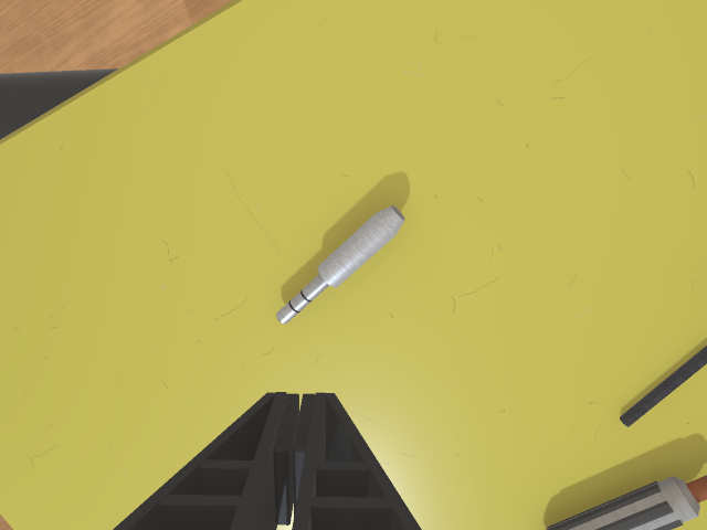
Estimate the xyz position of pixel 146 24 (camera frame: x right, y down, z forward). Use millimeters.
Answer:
(-424, -492, 1107)

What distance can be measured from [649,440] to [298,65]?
0.218 meters

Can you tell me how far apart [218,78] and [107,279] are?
0.105 m

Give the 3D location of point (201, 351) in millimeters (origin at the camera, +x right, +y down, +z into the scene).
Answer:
(-71, 40, 252)

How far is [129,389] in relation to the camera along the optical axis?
265 mm

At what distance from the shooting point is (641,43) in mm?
185

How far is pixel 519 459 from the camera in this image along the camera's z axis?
0.252 m

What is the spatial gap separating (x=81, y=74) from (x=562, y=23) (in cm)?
57.4

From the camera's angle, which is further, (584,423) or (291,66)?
(584,423)

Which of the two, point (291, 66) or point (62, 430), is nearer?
point (291, 66)

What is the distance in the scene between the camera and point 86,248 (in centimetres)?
24.0

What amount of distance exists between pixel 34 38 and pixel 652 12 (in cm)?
129.8

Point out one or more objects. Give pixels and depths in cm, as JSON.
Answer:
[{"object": "screwdriver", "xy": [644, 508], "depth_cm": 23.6}, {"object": "hex key", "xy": [665, 388], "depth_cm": 22.5}, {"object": "plug", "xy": [347, 258], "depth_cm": 21.4}]

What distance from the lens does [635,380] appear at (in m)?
0.230

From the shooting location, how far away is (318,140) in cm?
21.0

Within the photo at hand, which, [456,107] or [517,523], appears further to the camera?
[517,523]

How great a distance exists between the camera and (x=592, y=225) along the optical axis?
0.209m

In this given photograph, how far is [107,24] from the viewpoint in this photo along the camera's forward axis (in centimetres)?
111.6
